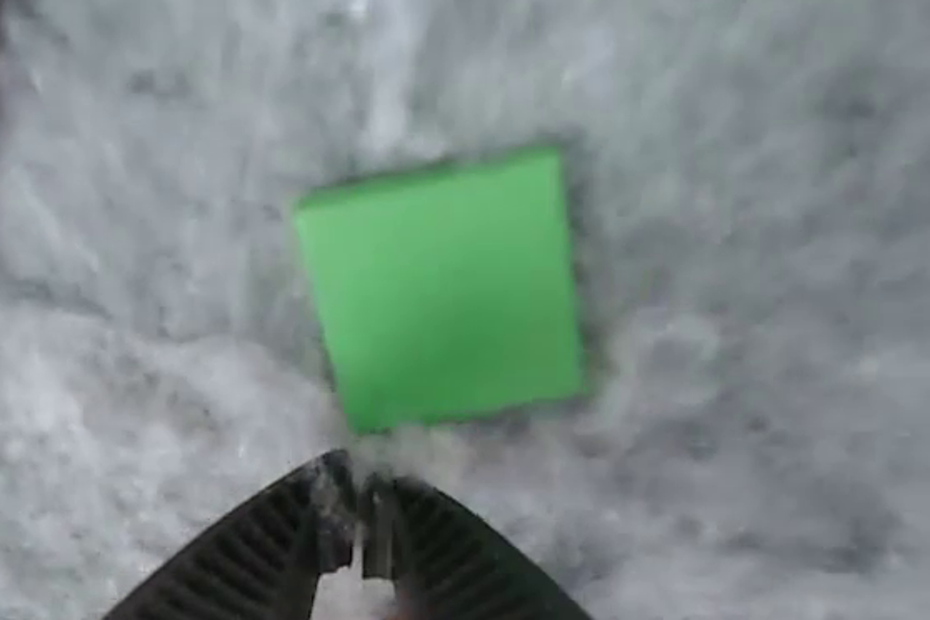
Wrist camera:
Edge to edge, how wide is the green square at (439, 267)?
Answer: ~3.6cm.
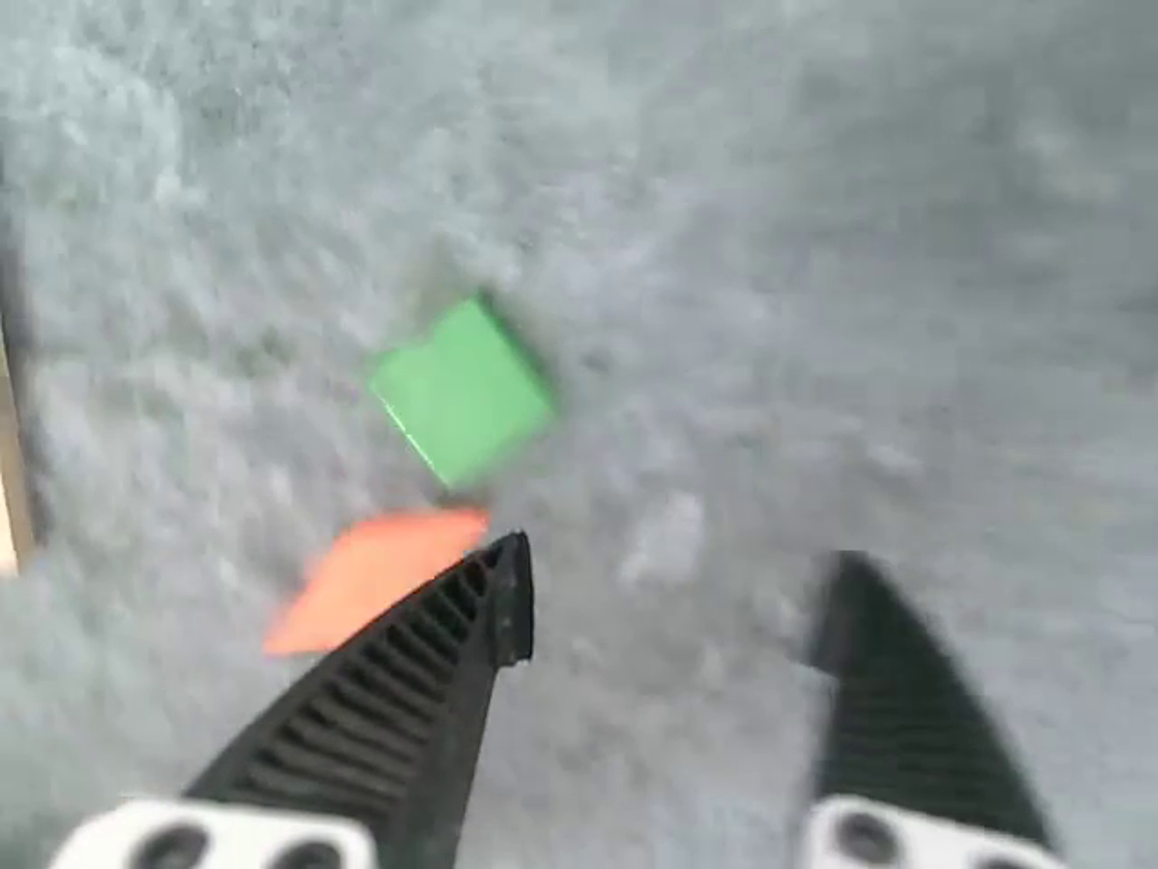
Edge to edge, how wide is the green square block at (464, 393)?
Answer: ~3.7cm.
